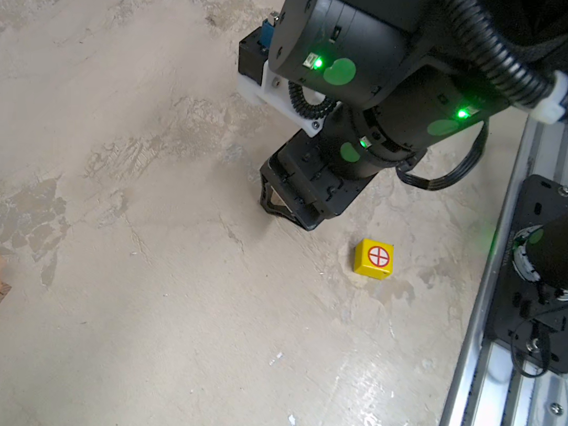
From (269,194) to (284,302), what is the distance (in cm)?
10.3

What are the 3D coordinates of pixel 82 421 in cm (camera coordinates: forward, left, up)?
(25.9, 16.9, -16.6)

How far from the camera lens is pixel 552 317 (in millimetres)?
390

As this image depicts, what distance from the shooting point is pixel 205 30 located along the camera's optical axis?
497 millimetres

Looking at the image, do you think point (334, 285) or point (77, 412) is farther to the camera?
point (334, 285)

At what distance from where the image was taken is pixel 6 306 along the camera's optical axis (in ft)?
0.917

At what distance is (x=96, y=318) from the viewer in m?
0.297

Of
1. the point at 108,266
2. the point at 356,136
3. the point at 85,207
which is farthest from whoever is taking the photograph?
the point at 85,207

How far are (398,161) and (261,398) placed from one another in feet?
0.693

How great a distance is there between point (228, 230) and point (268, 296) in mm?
76

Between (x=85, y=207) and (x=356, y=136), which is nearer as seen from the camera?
(x=356, y=136)

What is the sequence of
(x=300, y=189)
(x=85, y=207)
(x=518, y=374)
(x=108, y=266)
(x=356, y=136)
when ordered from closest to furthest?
1. (x=356, y=136)
2. (x=300, y=189)
3. (x=108, y=266)
4. (x=85, y=207)
5. (x=518, y=374)

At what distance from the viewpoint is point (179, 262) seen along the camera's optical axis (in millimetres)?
341

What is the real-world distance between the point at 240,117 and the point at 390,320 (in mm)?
268

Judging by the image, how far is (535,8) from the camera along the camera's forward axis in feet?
0.585

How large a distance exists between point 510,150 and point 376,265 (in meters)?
0.247

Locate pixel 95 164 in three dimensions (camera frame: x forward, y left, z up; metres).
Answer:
(0.367, 0.213, 0.053)

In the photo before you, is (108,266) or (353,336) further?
(353,336)

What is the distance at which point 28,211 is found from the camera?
32.4cm

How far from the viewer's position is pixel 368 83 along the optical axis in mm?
204

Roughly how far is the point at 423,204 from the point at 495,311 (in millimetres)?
119

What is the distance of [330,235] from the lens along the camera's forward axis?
39.6 centimetres

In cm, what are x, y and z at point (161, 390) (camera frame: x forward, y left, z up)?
(28.6, 10.7, -14.6)
